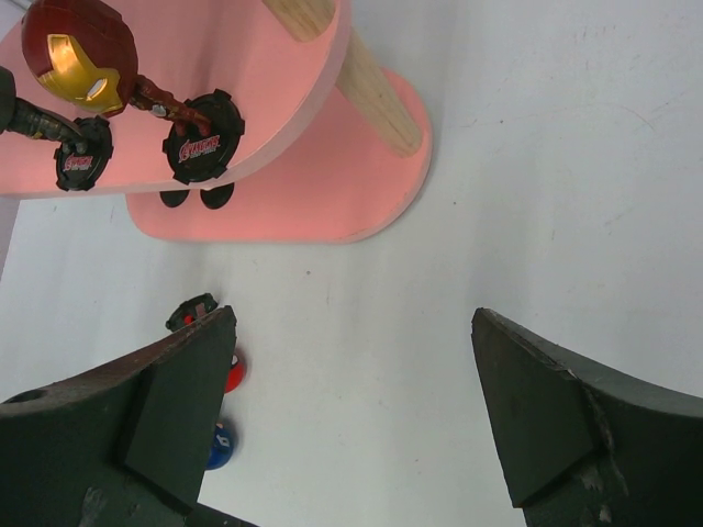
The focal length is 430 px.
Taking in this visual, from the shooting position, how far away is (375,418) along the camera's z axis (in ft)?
1.244

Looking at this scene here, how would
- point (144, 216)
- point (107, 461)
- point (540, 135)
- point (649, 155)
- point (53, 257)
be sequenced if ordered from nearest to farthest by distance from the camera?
point (107, 461)
point (649, 155)
point (540, 135)
point (144, 216)
point (53, 257)

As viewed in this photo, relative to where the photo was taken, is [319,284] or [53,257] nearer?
[319,284]

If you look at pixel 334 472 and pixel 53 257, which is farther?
pixel 53 257

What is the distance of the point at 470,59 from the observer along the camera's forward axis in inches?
15.85

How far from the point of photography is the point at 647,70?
13.24 inches

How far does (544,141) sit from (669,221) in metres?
0.113

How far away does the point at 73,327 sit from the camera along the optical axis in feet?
1.911

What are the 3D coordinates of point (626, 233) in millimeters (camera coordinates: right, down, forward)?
(204, -25, 321)

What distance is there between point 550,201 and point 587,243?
44 millimetres

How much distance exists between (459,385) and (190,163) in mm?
263

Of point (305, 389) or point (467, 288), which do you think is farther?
point (305, 389)

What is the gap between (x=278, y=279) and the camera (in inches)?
17.78

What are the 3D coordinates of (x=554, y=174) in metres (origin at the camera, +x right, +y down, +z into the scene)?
(0.163, -0.076, 0.352)

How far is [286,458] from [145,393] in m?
0.361

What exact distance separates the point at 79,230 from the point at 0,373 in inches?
9.85

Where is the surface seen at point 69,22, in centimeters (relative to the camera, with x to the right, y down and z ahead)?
(-12.0, -10.2, 17.8)

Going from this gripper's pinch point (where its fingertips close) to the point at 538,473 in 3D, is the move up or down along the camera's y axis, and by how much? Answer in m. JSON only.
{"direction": "down", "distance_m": 0.029}

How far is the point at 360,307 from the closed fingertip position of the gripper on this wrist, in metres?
0.256

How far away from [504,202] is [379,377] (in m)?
0.187

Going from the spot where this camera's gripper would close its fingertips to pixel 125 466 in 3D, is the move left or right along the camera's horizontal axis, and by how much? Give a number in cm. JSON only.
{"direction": "left", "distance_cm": 4.1}

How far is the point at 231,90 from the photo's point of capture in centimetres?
25.3

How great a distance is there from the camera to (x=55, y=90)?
0.615ft

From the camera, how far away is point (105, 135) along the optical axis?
0.969 ft

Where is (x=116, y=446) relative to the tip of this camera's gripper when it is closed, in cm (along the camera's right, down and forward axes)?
(-4.2, 1.5, -7.4)

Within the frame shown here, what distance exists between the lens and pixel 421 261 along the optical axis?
1.270 ft

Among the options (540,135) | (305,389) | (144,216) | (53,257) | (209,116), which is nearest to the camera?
(209,116)
